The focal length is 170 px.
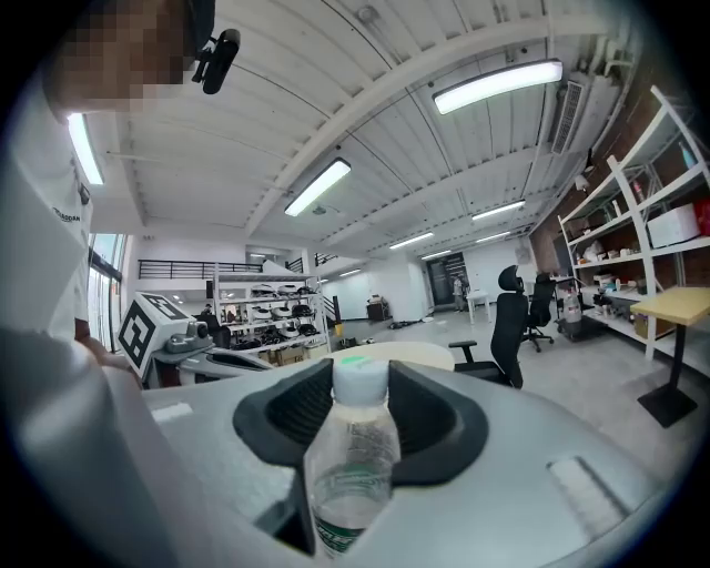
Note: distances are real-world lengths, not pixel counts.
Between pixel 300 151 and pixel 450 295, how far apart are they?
5.750 m

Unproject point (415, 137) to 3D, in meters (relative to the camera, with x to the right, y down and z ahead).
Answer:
(0.597, -1.590, 1.469)

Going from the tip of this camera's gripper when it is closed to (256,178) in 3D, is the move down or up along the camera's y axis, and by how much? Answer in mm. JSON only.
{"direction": "up", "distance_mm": 1307}

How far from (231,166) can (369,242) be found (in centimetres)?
368.7

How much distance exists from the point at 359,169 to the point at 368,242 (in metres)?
2.744

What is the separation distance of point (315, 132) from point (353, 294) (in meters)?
4.888

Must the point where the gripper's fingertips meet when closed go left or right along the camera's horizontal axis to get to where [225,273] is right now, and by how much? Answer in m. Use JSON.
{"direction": "left", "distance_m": 1.917}

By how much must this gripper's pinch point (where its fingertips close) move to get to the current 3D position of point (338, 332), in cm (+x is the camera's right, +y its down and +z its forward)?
(-58.7, 131.7, 418.3)

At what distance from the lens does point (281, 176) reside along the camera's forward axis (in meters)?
1.687

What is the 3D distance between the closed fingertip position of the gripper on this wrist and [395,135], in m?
2.133

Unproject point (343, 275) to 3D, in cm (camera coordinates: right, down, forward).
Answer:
(-64.2, -17.3, 591.5)

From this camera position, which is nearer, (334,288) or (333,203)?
(333,203)

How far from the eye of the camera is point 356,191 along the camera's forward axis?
2.374 meters

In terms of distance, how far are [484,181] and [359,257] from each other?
3.602 meters

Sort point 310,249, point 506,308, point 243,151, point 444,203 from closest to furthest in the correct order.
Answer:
point 506,308 → point 243,151 → point 444,203 → point 310,249

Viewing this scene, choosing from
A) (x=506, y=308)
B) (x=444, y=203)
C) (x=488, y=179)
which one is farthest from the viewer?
(x=444, y=203)

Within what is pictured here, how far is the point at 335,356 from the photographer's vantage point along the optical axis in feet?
3.966

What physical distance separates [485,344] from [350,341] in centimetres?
283.8

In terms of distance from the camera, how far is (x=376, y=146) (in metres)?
1.588

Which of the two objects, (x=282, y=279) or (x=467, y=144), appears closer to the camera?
(x=467, y=144)

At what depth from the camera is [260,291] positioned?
95.81 inches

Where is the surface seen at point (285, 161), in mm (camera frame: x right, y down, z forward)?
(-846, -1332, 1545)

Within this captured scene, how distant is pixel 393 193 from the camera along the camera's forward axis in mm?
2559

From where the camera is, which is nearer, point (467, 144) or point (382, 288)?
point (467, 144)

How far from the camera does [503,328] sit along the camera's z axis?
35.20 inches

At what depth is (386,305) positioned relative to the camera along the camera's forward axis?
547.1 centimetres

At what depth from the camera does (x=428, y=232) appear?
3.546 metres
